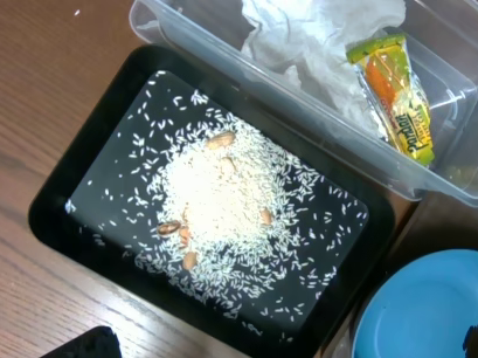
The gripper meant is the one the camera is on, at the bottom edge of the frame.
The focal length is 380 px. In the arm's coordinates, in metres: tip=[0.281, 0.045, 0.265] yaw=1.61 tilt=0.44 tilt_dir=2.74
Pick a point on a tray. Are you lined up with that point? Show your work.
Tray: at (94, 210)
Spot straight below the gripper: (231, 230)
Gap right in the picture ≈ -0.122 m
Gap up in the picture ≈ 0.020 m
Picture right, in the arm's axes = (cos(yaw), sin(yaw)) = (cos(1.61), sin(1.61)) = (-0.039, 0.999)
Picture up, in the arm's axes = (-sin(yaw), cos(yaw)) = (-0.999, -0.039)
Move = gap right × picture right + gap up × picture up = -0.122 × (-0.039, 0.999) + 0.020 × (-0.999, -0.039) = (-0.015, -0.123) m
New position = tip + move = (0.281, 0.045) + (-0.015, -0.123) = (0.266, -0.078) m
Length of the move = √((-0.015)² + (-0.123)²) = 0.124 m
Lined up (within 0.02 m)? 0.124 ≥ 0.02, so no
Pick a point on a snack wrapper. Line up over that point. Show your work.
Snack wrapper: at (379, 59)
Spot straight below the gripper: (231, 230)
Gap right in the picture ≈ 0.124 m
Gap up in the picture ≈ 0.152 m
Picture right, in the arm's axes = (cos(yaw), sin(yaw)) = (cos(1.61), sin(1.61)) = (-0.039, 0.999)
Picture up, in the arm's axes = (-sin(yaw), cos(yaw)) = (-0.999, -0.039)
Move = gap right × picture right + gap up × picture up = 0.124 × (-0.039, 0.999) + 0.152 × (-0.999, -0.039) = (-0.157, 0.118) m
New position = tip + move = (0.281, 0.045) + (-0.157, 0.118) = (0.124, 0.163) m
Length of the move = √((-0.157)² + 0.118²) = 0.196 m
Lined up already (within 0.02 m)? 0.196 ≥ 0.02, so no
